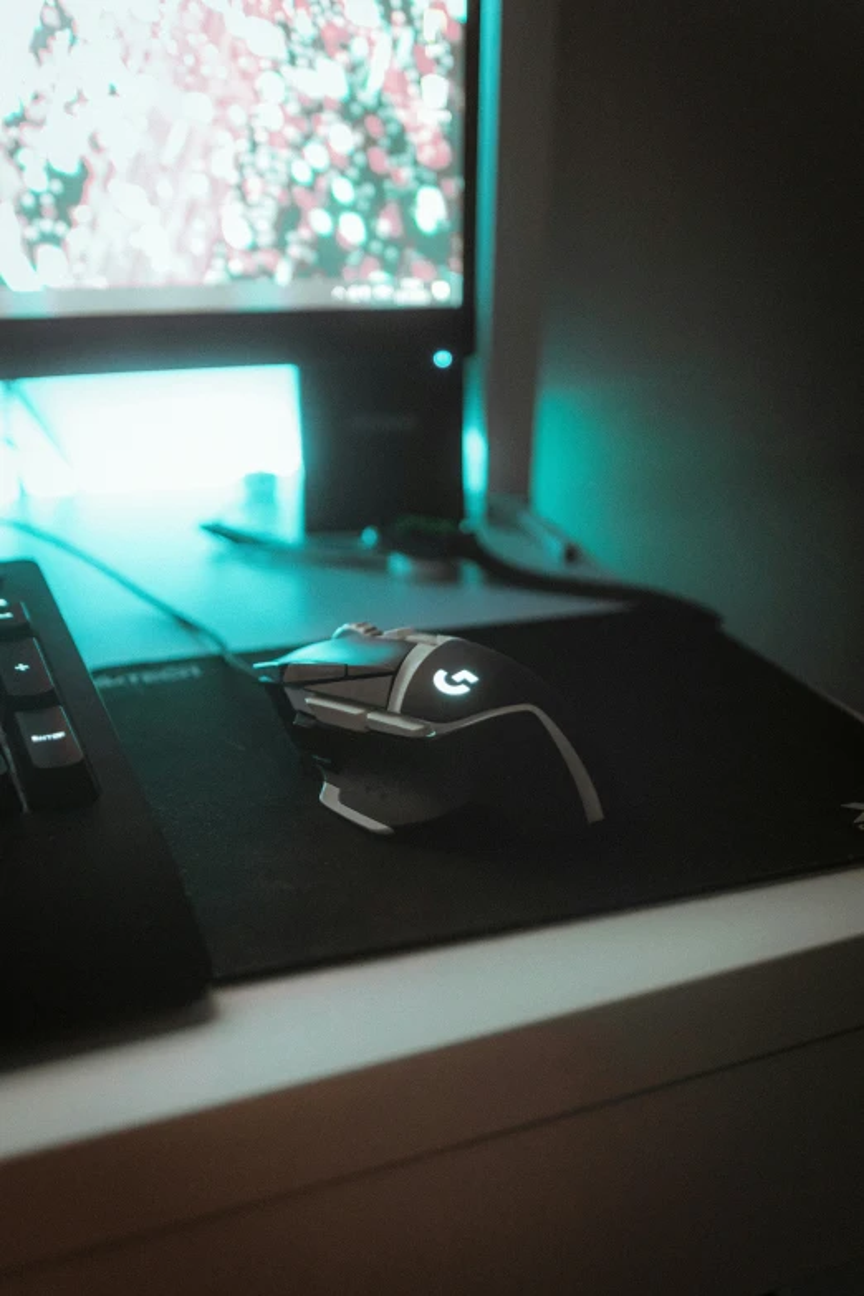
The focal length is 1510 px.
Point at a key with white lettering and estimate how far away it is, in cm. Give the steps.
Location: (50, 760)
Endpoints: (28, 712), (70, 805)
Size in the image = sqrt((70 - 28)^2 + (805 - 712)^2) = 102 px
True size: about 3.2 cm
Depth = focal length * true size / size in the image = 1510 * 3.2 / 102 = 47.4 cm
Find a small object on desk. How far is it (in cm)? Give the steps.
Location: (431, 732)
Endpoints: (259, 676), (593, 782)
Size in the image = sqrt((593 - 259)^2 + (782 - 676)^2) = 350 px
True size: about 11.4 cm
Depth = focal length * true size / size in the image = 1510 * 11.4 / 350 = 49.2 cm
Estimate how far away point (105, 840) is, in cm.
45.8
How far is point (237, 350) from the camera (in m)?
0.69
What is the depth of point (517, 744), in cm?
48.1
